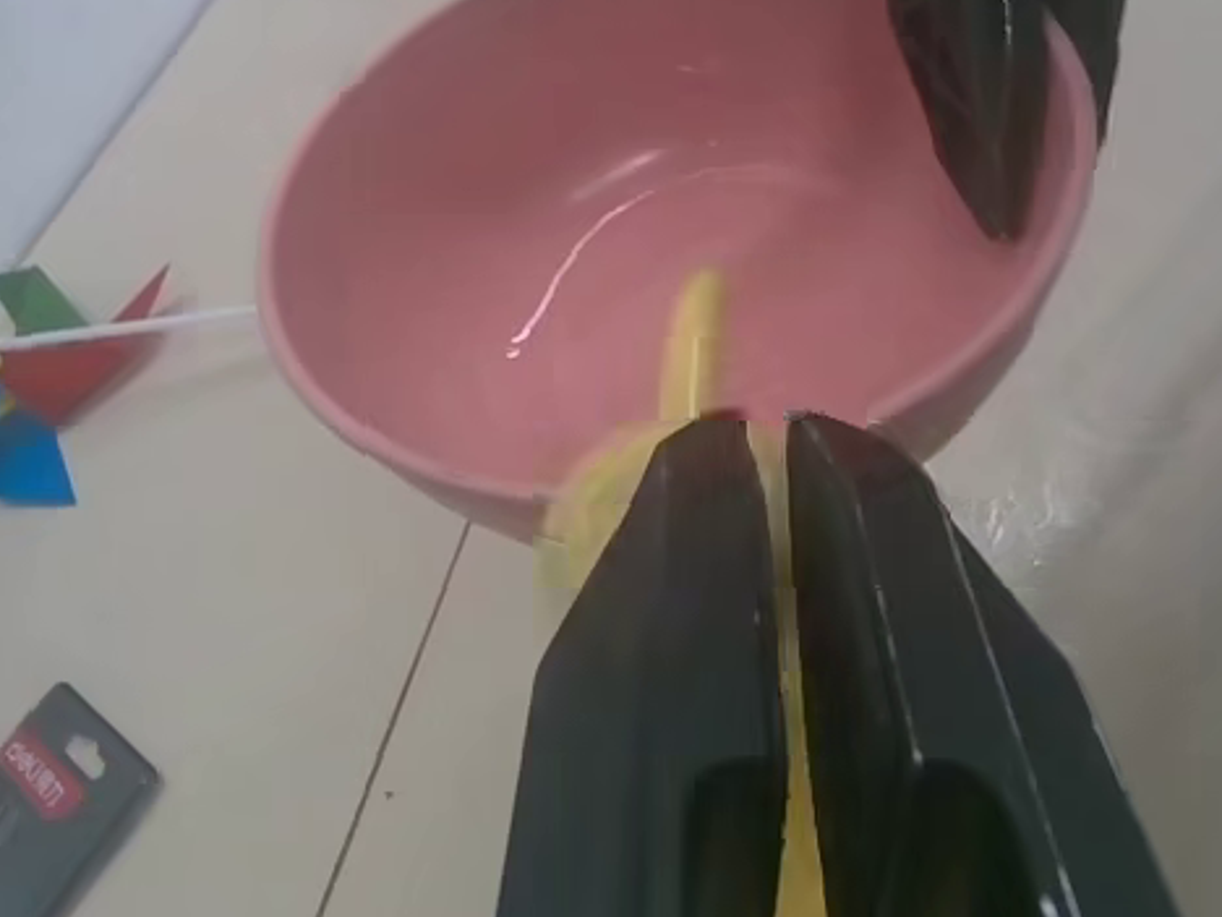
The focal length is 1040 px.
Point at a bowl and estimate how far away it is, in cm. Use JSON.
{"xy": [680, 97], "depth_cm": 21.0}
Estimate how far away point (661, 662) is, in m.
0.063
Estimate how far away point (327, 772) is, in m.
0.303
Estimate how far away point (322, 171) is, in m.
0.177
